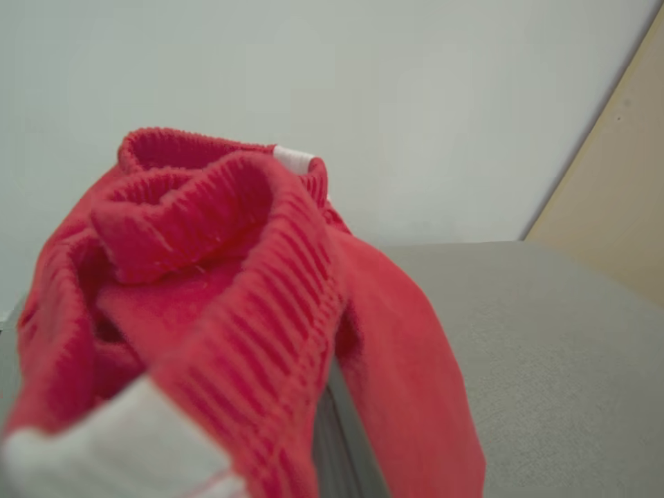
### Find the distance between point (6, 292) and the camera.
51.4 centimeters

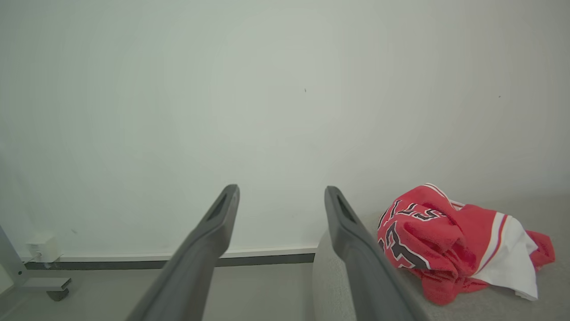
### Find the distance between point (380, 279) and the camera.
6.4 centimeters

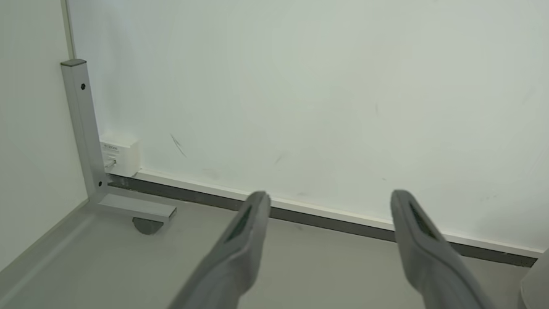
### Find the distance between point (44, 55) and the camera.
56.2 centimeters

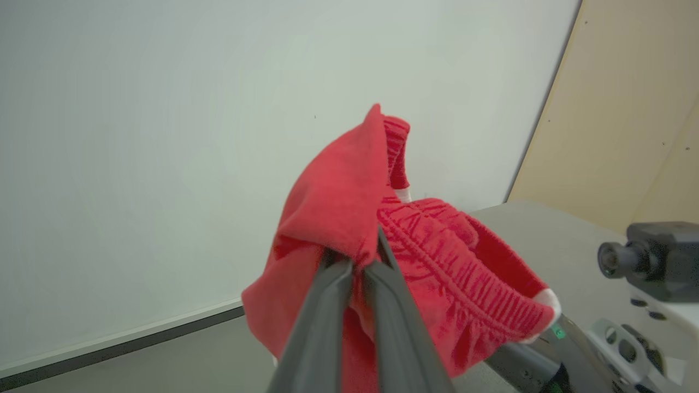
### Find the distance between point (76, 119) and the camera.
43.1 centimeters

